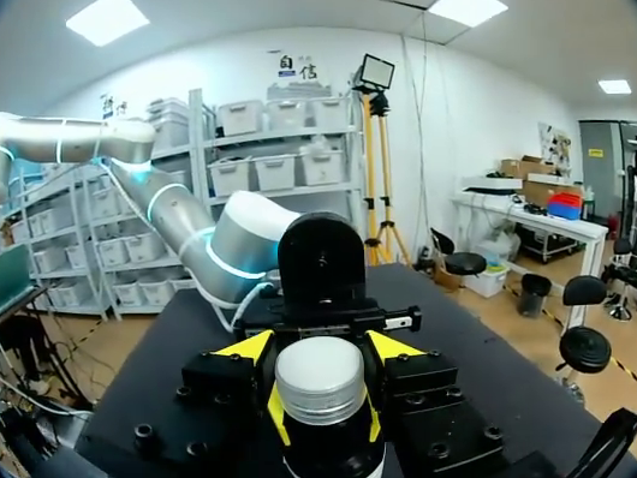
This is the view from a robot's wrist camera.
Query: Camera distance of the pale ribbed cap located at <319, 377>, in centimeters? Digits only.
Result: 8.2
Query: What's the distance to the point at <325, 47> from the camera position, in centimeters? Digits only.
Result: 191.3
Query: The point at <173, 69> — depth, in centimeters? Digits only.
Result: 175.7
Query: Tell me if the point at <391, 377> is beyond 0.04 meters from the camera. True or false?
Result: True.
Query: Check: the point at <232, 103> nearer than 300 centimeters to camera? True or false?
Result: True.
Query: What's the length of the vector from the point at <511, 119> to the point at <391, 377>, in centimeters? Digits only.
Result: 370.3
